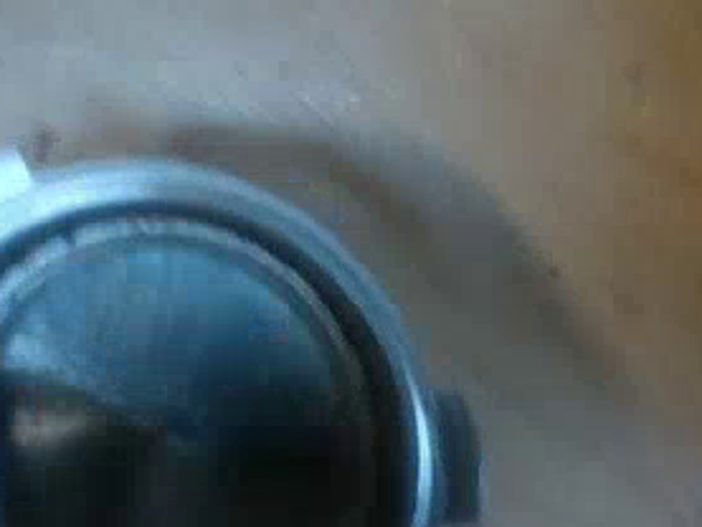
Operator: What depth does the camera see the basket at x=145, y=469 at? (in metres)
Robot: 0.175
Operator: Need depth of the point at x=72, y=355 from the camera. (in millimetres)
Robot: 173
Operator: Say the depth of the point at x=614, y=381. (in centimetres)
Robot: 18.9
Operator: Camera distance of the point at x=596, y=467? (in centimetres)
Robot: 19.0
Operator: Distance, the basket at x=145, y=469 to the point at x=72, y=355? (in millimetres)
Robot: 16
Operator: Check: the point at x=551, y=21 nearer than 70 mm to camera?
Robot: no
